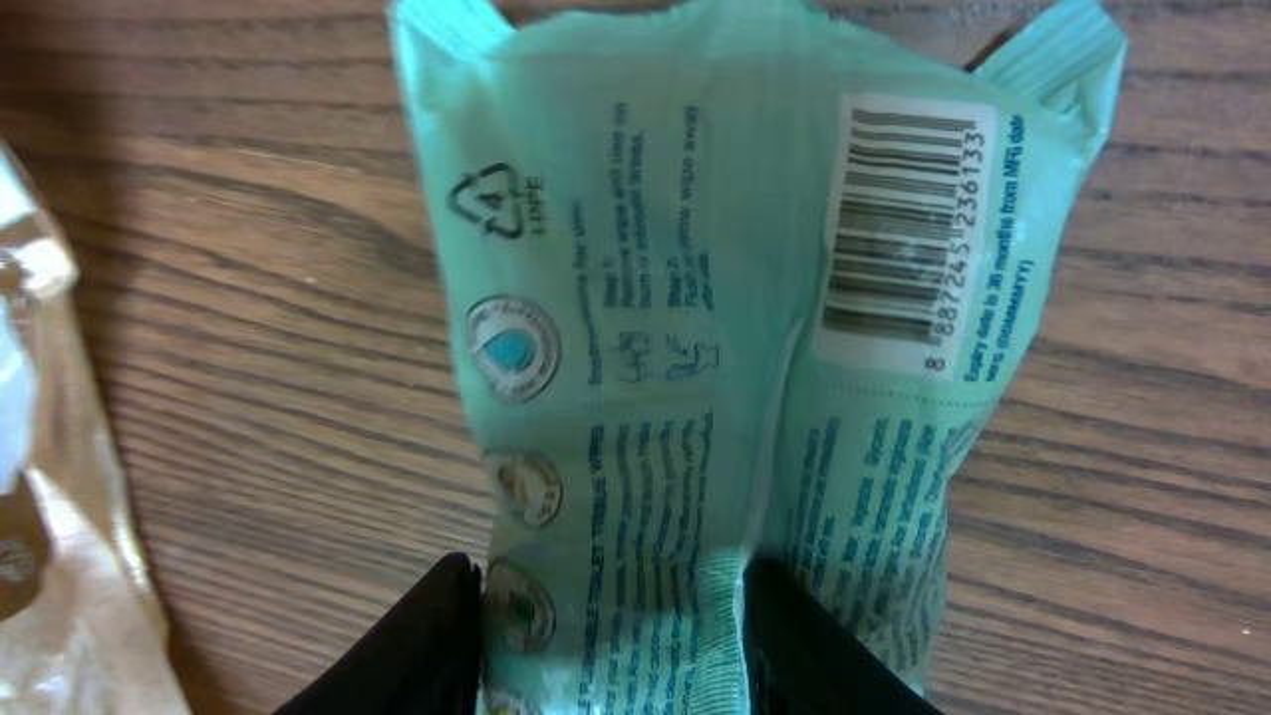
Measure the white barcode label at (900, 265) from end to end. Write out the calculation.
True span ≈ 3.0 cm
Edges: (887, 370), (922, 101)
Apparent span = √((922 − 887)² + (370 − 101)²) = 271 px
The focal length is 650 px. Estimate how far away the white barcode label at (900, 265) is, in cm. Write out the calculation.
Depth = focal length × true span / apparent span = 650 × 3.0 / 271 = 7.2 cm
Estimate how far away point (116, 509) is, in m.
0.136
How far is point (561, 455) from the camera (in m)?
0.083
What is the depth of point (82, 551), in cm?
13.3
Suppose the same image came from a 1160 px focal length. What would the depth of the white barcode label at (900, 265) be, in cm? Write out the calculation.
Depth = focal length × true span / apparent span = 1160 × 3.0 / 271 = 12.8 cm
